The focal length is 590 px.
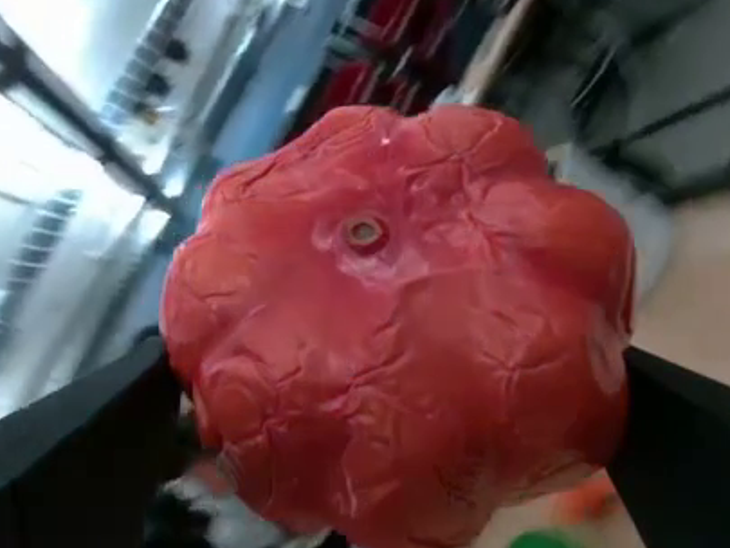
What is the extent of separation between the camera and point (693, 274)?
0.56 m

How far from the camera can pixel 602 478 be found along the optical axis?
0.50 metres

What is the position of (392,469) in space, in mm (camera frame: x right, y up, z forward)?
(3, -26, 78)

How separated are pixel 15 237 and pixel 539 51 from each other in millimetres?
3487

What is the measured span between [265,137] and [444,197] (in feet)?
15.89

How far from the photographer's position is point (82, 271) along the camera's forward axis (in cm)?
435.8

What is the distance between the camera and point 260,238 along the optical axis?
9.1 cm

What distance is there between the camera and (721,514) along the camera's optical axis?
0.08 metres

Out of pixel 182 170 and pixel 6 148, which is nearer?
pixel 6 148

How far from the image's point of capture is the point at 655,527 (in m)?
0.09

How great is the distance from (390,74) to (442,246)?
184.53 inches

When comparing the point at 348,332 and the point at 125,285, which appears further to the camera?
the point at 125,285

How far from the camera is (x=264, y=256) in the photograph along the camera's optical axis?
89 mm

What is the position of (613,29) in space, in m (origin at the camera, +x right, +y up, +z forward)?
(1.307, 1.293, 3.142)

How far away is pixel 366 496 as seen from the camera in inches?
3.17

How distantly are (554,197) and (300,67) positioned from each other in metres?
4.93

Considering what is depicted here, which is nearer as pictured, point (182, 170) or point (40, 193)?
point (40, 193)
